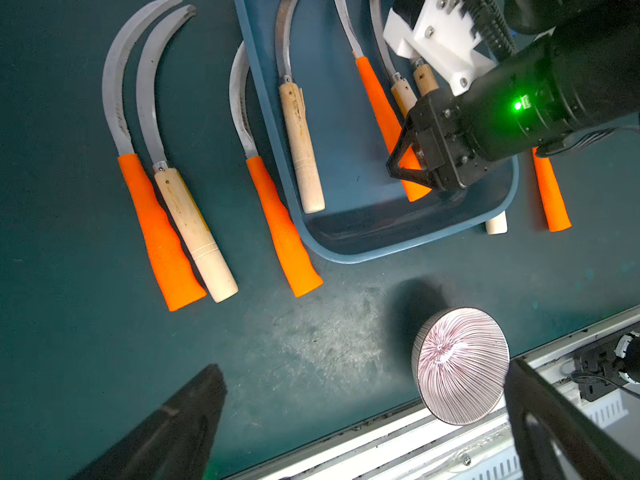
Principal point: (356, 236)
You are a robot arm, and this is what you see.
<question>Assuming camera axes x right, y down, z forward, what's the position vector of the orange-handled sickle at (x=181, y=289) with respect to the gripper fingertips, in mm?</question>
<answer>(-162, -3, 154)</answer>
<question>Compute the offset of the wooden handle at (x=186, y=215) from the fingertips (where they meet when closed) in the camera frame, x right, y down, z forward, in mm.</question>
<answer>(-159, -67, 158)</answer>
